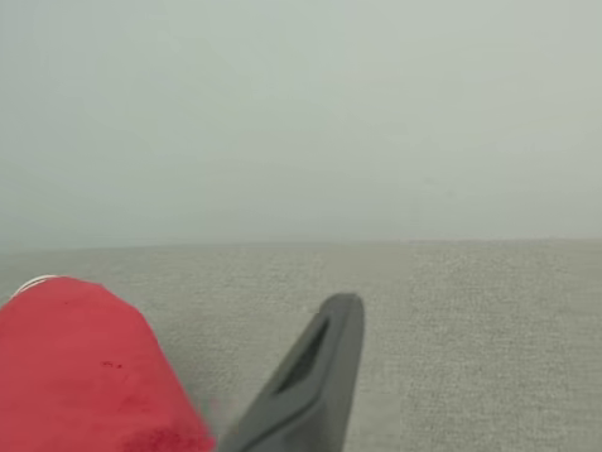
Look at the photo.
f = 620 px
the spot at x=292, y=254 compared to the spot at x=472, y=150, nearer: the spot at x=292, y=254
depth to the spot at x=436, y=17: 53 cm
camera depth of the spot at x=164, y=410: 28 cm
